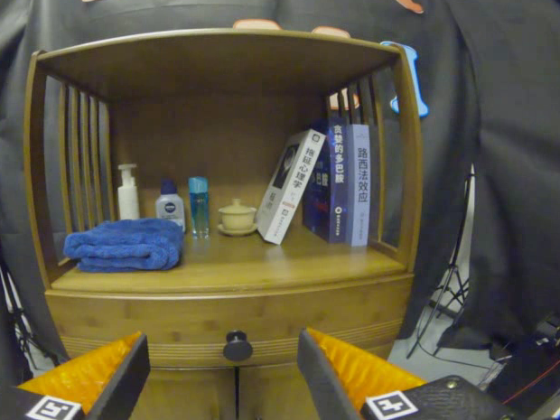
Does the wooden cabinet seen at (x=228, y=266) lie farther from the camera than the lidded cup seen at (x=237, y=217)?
nope
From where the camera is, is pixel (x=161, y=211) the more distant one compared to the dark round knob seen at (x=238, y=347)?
yep
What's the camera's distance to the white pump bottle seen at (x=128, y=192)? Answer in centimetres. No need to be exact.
about 57cm
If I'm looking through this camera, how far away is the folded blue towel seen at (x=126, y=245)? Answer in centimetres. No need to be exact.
about 38cm
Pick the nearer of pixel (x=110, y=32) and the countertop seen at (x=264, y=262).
the countertop seen at (x=264, y=262)
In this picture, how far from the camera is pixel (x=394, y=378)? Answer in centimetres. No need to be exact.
about 9cm
